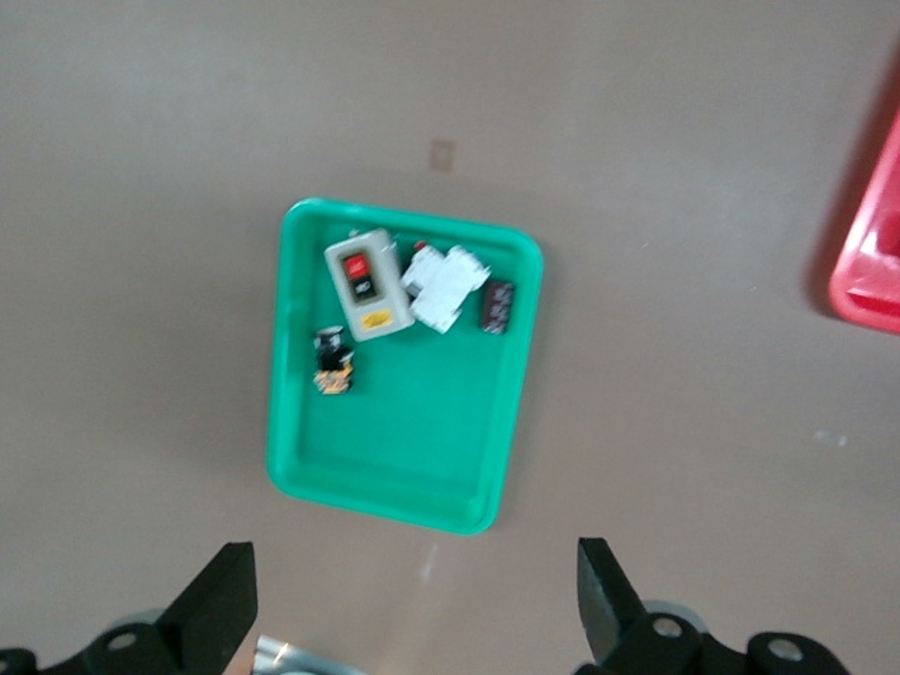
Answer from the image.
Tell me the end-effector-frame translation to the switch box at x=366, y=281. Measure in m. Format: JSON Use signs: + is left and down and forward. Answer: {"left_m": 0.074, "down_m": -0.089, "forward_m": 0.364}
